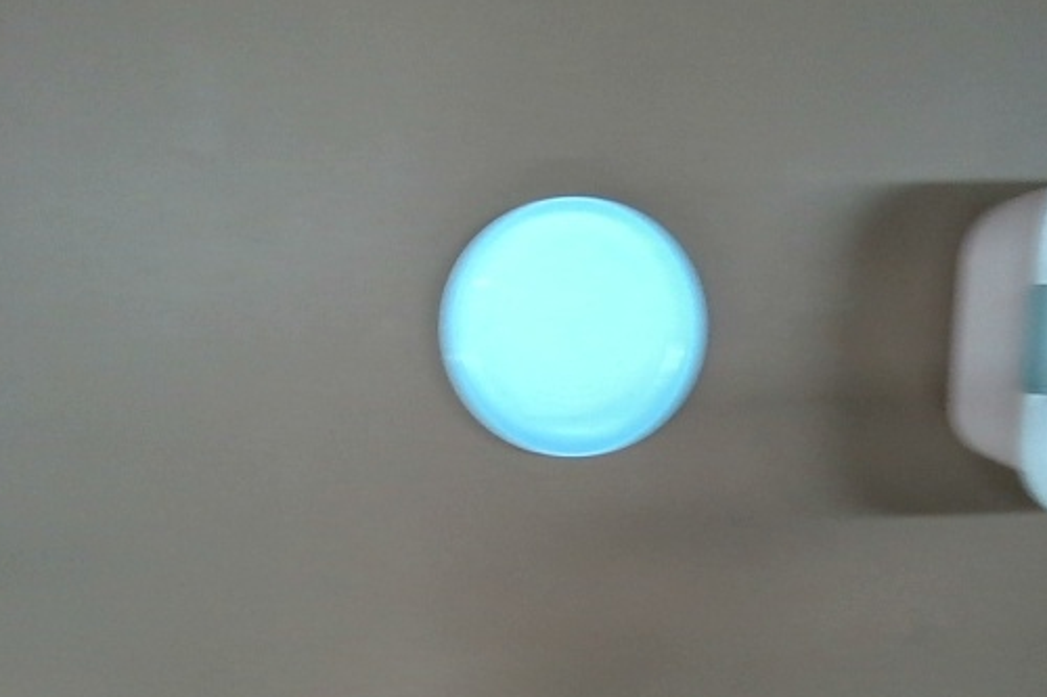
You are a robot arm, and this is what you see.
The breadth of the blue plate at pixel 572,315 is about 19.4 centimeters.
